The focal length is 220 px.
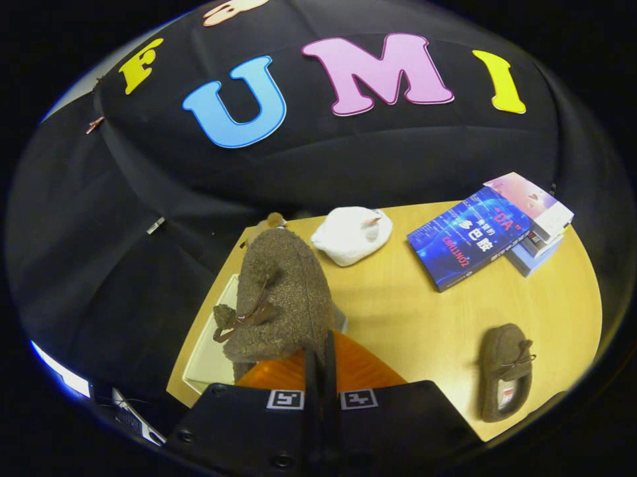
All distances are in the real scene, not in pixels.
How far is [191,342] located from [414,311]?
66.0 cm

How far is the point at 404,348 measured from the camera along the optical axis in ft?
1.070

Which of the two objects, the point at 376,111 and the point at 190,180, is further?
the point at 190,180

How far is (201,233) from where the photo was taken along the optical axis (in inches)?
38.86

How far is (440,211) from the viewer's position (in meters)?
0.554

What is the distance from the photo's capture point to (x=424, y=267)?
441 millimetres

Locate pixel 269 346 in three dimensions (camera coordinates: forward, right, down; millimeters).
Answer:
(110, -29, 72)

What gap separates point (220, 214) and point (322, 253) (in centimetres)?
57.6

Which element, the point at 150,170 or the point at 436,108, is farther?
the point at 150,170

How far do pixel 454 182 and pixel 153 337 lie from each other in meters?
1.409

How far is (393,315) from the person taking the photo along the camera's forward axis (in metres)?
0.388

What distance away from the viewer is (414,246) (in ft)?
1.494

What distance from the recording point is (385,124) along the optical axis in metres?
0.513

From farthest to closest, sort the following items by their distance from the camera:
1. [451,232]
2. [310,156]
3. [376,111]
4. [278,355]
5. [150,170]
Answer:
[150,170] → [310,156] → [376,111] → [451,232] → [278,355]

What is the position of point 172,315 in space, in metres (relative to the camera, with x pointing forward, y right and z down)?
(0.808, -0.700, 0.413)

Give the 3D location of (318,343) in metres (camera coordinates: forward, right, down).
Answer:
(0.117, 0.000, 0.073)

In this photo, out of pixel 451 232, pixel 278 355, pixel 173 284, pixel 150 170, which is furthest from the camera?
pixel 173 284

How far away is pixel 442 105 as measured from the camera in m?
0.419

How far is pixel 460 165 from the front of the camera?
552 millimetres

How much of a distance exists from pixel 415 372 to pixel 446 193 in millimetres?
633

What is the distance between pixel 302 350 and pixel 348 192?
66.7 centimetres

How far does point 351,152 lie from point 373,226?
0.307m

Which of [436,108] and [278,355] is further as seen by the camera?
[436,108]
